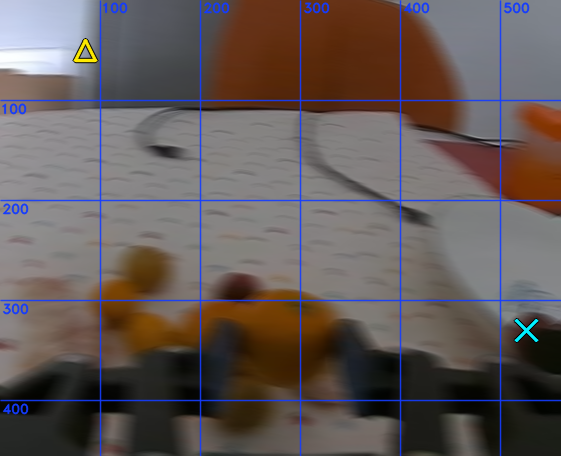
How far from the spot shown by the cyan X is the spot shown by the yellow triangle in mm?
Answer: I get 1601 millimeters.
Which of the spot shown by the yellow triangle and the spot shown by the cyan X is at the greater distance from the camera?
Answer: That's the spot shown by the yellow triangle.
